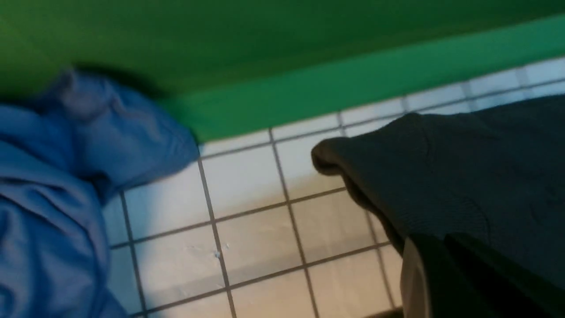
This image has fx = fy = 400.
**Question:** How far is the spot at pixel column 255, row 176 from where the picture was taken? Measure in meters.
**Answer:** 0.240

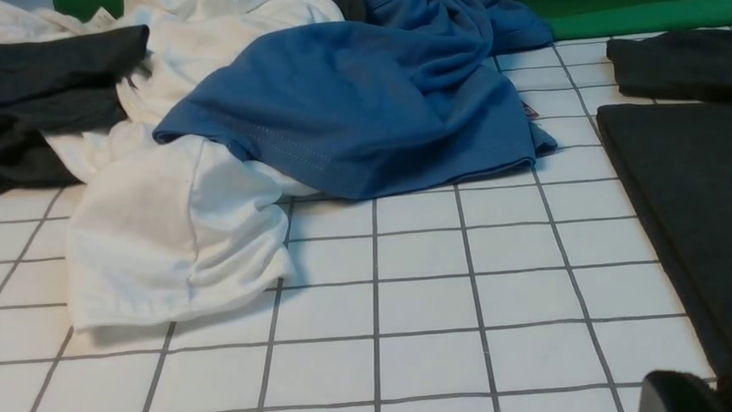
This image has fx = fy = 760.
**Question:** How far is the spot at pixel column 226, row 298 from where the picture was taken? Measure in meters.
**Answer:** 0.363

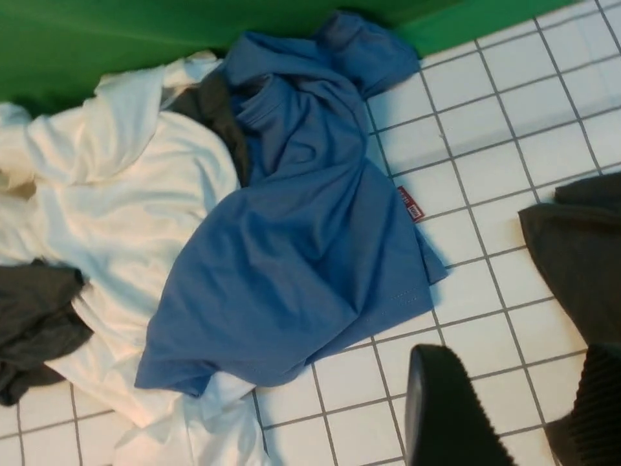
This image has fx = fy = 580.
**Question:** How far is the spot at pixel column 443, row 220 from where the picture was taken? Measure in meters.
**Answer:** 0.438

